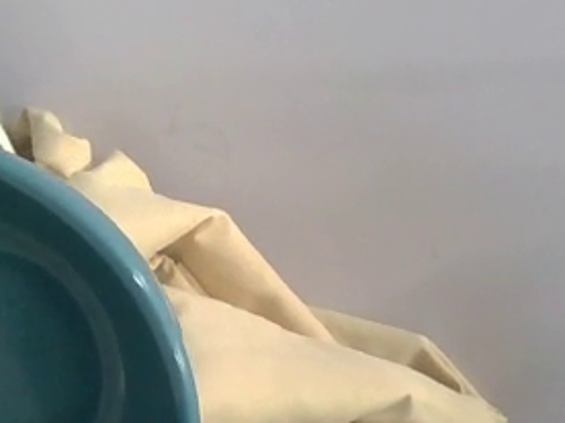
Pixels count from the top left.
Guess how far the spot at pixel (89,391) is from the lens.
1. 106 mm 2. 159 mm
2
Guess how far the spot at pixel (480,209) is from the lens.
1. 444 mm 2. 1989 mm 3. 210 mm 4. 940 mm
1
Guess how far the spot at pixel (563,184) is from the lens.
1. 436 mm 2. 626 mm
1
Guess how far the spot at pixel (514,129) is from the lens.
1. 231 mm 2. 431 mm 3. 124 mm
2
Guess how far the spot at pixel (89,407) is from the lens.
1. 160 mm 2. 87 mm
1
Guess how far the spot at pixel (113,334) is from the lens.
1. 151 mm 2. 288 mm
1
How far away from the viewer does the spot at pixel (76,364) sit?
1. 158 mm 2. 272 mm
1
